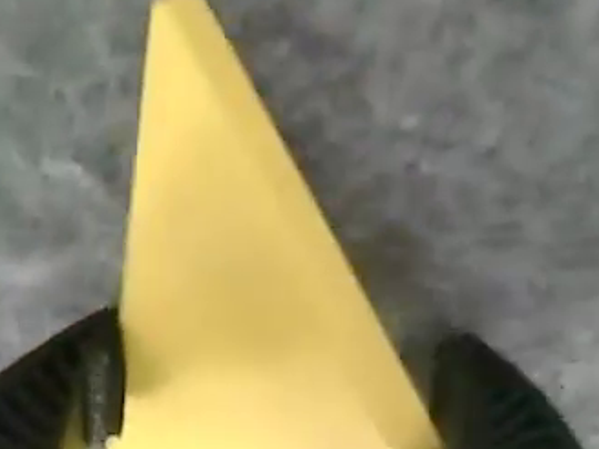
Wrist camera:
[request] How far from the surface at (114, 302) is the yellow triangle located at (232, 287) in mm? No need to be exact.
[reply] 24 mm.
[request] How far from the surface at (546, 198) is the surface at (342, 103) in mm? No need to be exact.
[reply] 30 mm.
[request] How far from the surface at (221, 353) is the surface at (554, 117) in mm? No need to be exact.
[reply] 51 mm.
[request] How far from the surface at (249, 355) is the surface at (161, 31) in mm? No need to be exact.
[reply] 42 mm.
[request] Which is farther away in this picture, the surface at (114, 302) or the surface at (161, 31)?
[reply] The surface at (114, 302).
[request] distance from camera to the yellow triangle located at (232, 287) in mm? No need to be exact.
[reply] 104 mm.
